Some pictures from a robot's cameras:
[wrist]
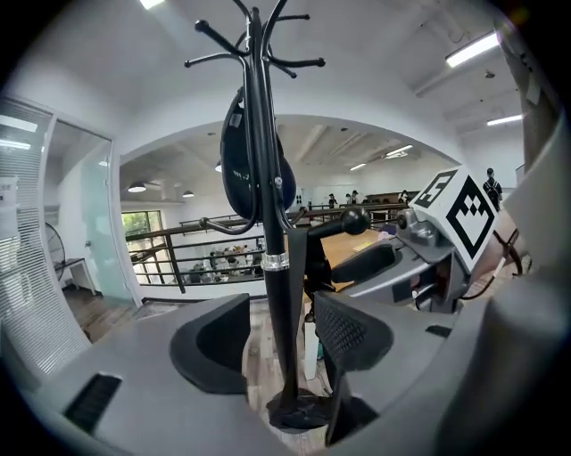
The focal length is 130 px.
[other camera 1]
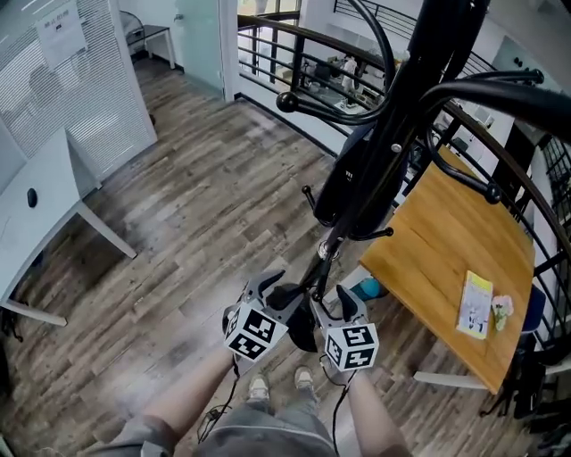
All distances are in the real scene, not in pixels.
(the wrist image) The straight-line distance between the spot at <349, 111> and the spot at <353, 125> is 215 millimetres.
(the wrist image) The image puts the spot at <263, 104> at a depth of 160 millimetres.
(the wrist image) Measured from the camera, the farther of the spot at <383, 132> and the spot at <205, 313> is the spot at <383, 132>.
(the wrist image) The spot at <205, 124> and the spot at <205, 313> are 1880 millimetres apart.
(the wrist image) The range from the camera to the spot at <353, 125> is 1477 millimetres.
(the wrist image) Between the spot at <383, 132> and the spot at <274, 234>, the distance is 2547 millimetres.
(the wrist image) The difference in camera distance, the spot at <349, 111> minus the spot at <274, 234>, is 1160 millimetres.
